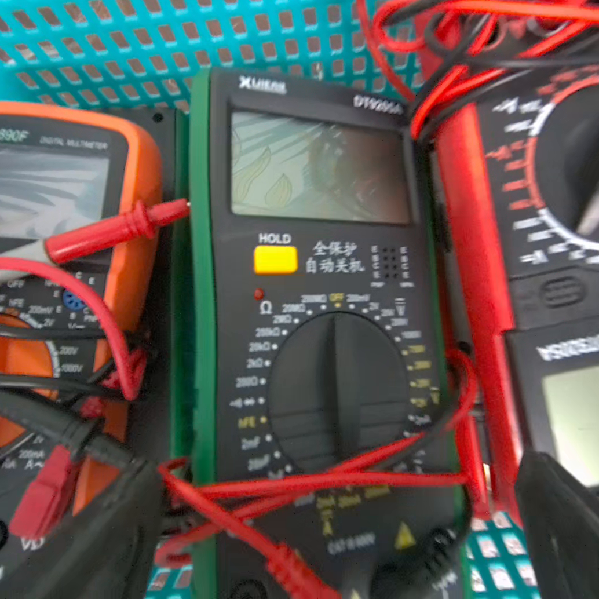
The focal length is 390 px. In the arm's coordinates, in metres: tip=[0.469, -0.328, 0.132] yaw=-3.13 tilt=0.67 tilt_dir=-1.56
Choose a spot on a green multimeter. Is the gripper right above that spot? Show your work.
Green multimeter: at (322, 276)
Going straight down, the gripper lands at: (340, 449)
Gap right in the image ≈ -0.005 m
Gap up in the image ≈ 0.047 m
Image right, in the arm's axes = (cos(yaw), sin(yaw)) = (cos(-3.13), sin(-3.13)) = (-1.000, -0.012)
Image up, in the arm's axes = (-sin(yaw), cos(yaw)) = (0.012, -1.000)
Move = gap right · image right + gap up · image up = -0.005 · (-1.000, -0.012) + 0.047 · (0.012, -1.000) = (0.006, -0.047) m
Target = tip + move = (0.469, -0.328) + (0.006, -0.047) = (0.475, -0.375) m
Length of the move = √(0.006² + (-0.047)²) = 0.047 m
Lined up (within 0.02 m)? 0.047 ≥ 0.02, so no
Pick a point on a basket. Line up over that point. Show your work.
Basket: at (158, 13)
Going straight down, the gripper lands at: (340, 449)
Gap right in the image ≈ -0.076 m
Gap up in the image ≈ 0.154 m
Image right, in the arm's axes = (cos(yaw), sin(yaw)) = (cos(-3.13), sin(-3.13)) = (-1.000, -0.012)
Image up, in the arm's axes = (-sin(yaw), cos(yaw)) = (0.012, -1.000)
Move = gap right · image right + gap up · image up = -0.076 · (-1.000, -0.012) + 0.154 · (0.012, -1.000) = (0.078, -0.153) m
Target = tip + move = (0.469, -0.328) + (0.078, -0.153) = (0.547, -0.481) m
Length of the move = √(0.078² + (-0.153)²) = 0.172 m
Lined up before moving (within 0.02 m)? 0.172 ≥ 0.02, so no
